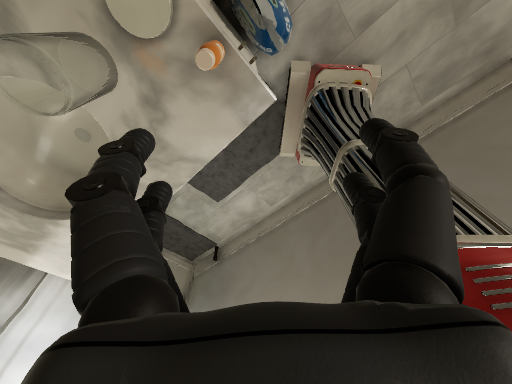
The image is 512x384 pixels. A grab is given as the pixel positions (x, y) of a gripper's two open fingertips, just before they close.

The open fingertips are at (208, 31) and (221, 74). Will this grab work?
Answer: Yes

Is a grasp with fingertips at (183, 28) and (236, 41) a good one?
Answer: No

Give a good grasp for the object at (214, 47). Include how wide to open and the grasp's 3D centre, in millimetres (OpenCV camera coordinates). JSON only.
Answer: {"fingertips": [[197, 37], [220, 72]], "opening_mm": 49, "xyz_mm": [-65, -189, 293]}

